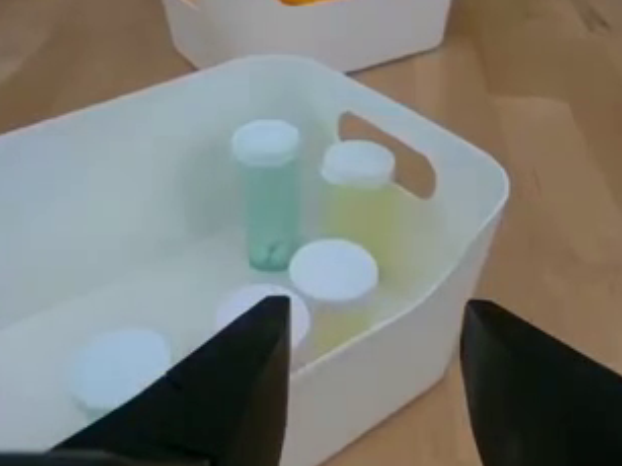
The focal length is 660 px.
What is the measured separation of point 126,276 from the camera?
0.29 meters

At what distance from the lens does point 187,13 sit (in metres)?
0.43

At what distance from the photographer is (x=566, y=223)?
320 millimetres

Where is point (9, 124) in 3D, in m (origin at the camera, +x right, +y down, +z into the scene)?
(-0.188, -0.068, 0.407)

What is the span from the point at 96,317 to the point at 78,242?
0.03 metres

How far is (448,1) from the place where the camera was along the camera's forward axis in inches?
18.26

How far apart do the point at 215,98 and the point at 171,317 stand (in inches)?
3.70

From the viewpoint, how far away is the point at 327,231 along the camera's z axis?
0.27 meters

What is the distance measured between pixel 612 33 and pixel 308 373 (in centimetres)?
44.1

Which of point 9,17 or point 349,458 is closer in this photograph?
point 349,458

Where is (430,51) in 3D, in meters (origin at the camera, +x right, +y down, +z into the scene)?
(0.088, -0.134, 0.481)

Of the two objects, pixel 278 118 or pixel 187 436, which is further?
pixel 278 118

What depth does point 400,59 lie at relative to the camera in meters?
0.47

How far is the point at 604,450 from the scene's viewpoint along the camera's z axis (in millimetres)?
63

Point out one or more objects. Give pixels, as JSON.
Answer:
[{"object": "white bin", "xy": [464, 229]}]

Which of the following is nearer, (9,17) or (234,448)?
(234,448)

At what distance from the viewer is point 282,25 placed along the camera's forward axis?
40.0 centimetres

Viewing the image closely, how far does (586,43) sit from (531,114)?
13.0 cm
